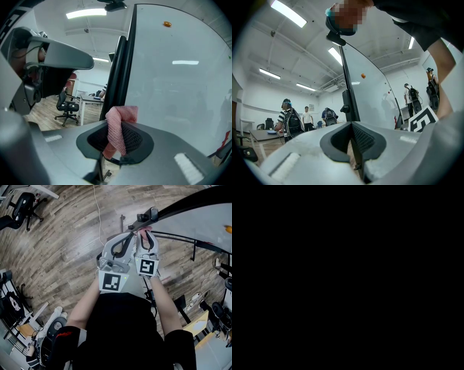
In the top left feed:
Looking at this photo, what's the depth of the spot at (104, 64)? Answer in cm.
422.4 centimetres.
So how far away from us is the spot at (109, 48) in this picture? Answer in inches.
109.6 inches.
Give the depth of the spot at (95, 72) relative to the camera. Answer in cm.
431.1 centimetres.
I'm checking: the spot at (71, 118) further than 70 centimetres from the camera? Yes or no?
Yes.
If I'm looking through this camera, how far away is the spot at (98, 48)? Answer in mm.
2838 millimetres.
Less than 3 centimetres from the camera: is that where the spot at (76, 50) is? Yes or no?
No.
